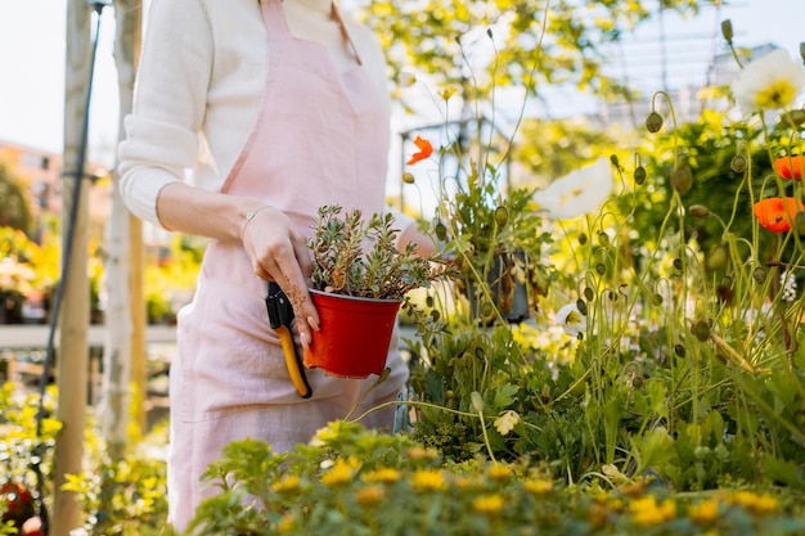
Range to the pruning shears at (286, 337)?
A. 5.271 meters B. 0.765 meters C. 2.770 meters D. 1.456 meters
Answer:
D
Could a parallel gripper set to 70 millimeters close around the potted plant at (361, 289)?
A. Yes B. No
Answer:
B
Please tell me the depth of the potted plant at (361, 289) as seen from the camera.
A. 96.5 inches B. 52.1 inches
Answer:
B
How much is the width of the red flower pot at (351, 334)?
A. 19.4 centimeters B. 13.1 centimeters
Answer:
B
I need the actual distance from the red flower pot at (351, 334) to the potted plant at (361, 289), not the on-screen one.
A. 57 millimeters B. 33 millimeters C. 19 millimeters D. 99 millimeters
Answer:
A
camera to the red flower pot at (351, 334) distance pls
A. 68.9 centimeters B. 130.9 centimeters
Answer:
B
